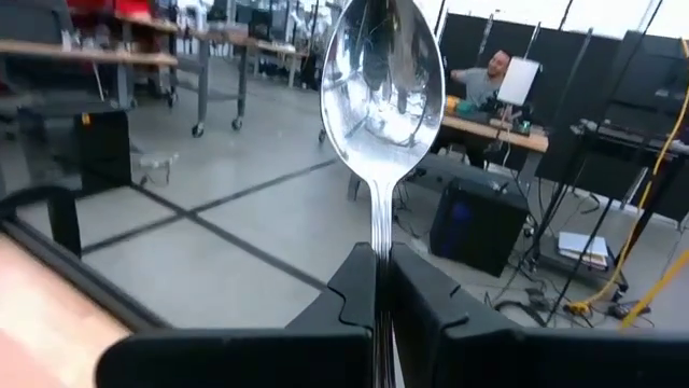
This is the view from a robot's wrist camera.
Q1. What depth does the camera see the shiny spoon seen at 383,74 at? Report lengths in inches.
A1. 4.4 inches

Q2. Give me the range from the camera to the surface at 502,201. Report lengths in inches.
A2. 78.0 inches

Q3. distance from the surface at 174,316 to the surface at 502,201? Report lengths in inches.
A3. 69.2 inches

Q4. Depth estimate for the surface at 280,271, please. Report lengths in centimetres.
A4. 182.1 centimetres

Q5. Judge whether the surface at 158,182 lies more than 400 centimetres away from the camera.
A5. no

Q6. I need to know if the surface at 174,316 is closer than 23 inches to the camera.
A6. no

